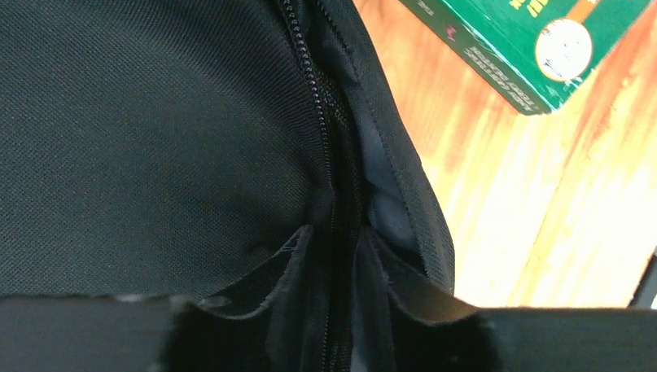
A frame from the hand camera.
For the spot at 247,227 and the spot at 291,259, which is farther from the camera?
the spot at 247,227
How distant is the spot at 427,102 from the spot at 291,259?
roughly 9.7 cm
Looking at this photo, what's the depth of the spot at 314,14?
roughly 13.0 cm
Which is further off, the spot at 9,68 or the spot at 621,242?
the spot at 621,242
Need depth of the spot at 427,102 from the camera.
roughly 15.7 cm
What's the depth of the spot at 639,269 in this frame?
roughly 17.9 cm
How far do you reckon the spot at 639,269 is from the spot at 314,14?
roughly 20.6 cm
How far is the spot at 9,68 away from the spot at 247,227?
roughly 10.3 cm
